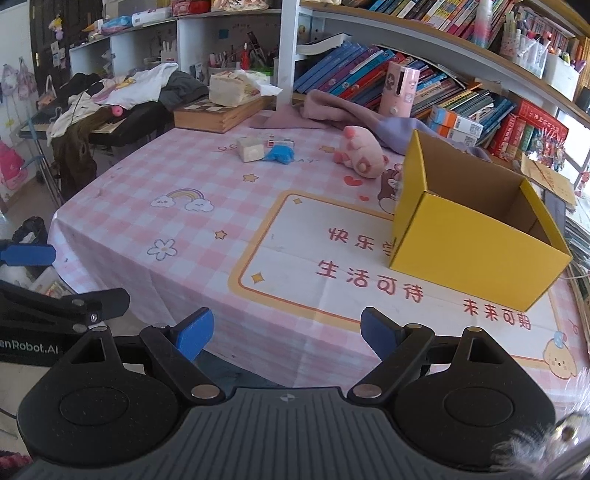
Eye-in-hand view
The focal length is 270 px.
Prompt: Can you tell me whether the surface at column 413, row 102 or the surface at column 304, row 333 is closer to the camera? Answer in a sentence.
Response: Between the surface at column 304, row 333 and the surface at column 413, row 102, the nearer to the camera turns out to be the surface at column 304, row 333.

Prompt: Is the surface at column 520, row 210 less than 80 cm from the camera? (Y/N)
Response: Y

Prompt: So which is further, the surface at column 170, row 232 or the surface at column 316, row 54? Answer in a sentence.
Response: Looking at the surface at column 170, row 232 and the surface at column 316, row 54, the one further back is the surface at column 316, row 54.

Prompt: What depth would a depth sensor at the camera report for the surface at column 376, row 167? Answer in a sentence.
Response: The scene depth at the surface at column 376, row 167 is 44.8 cm.

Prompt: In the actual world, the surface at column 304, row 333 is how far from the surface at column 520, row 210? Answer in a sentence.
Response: The segment joining the surface at column 304, row 333 and the surface at column 520, row 210 has a length of 42.8 cm.

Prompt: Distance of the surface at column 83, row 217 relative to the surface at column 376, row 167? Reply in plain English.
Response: Straight-line distance, the surface at column 376, row 167 to the surface at column 83, row 217: 50.1 cm.

